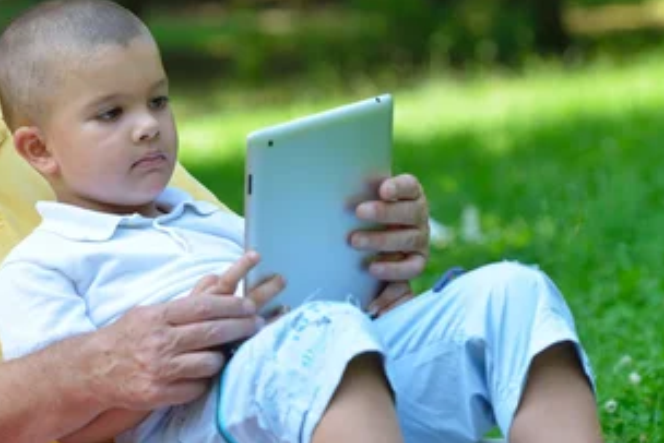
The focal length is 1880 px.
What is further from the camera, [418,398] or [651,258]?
[651,258]

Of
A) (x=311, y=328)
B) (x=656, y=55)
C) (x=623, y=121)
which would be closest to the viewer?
(x=311, y=328)

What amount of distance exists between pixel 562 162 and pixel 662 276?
8.93ft

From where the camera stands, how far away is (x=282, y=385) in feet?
9.73

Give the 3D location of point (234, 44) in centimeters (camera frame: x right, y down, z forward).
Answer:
(-91, -166, 1755)

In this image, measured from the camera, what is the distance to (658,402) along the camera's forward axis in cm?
442

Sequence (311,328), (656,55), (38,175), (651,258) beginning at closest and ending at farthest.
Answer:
(311,328)
(38,175)
(651,258)
(656,55)

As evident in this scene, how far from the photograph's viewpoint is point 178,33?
2362 centimetres

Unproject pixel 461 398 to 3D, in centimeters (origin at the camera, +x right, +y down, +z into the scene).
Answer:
(22, 31, 326)

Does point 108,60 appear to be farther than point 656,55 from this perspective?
No

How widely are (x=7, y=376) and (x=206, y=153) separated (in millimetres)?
6876

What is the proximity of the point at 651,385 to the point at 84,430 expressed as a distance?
5.59 feet

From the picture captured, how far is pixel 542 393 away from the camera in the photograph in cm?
313

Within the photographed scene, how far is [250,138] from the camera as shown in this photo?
9.88 feet

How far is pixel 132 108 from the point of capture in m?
3.26

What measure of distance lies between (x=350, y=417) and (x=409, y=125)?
7.60 meters

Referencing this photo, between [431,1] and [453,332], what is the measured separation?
40.2 feet

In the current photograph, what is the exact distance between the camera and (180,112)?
15400 mm

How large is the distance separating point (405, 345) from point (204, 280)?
402 millimetres

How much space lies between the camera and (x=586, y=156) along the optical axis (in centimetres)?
837

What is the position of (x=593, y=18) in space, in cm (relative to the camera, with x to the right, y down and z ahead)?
(271, -211, 1968)

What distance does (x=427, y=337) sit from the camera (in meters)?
3.26

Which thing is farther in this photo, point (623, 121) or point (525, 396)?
point (623, 121)
